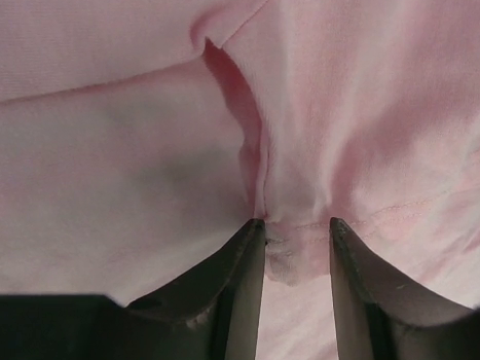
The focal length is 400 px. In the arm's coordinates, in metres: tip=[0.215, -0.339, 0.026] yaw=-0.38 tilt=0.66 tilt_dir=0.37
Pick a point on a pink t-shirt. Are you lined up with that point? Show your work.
Pink t-shirt: pixel (370, 83)
Where the gripper would land if it went straight down: (294, 227)
Offset right in the picture ≈ 0.033 m
Offset up in the picture ≈ 0.050 m
Picture right, in the arm's axes = (cos(yaw), sin(yaw)) = (cos(-0.38), sin(-0.38)) = (0.929, -0.371)
Picture up, in the arm's axes = (-sin(yaw), cos(yaw)) = (0.371, 0.929)
Move = offset right × picture right + offset up × picture up = 0.033 × (0.929, -0.371) + 0.050 × (0.371, 0.929) = (0.049, 0.034) m
Goal = tip + move = (0.215, -0.339) + (0.049, 0.034) = (0.264, -0.305) m
Length of the move = √(0.049² + 0.034²) = 0.060 m
Lined up (within 0.02 m)? 0.060 ≥ 0.02, so no
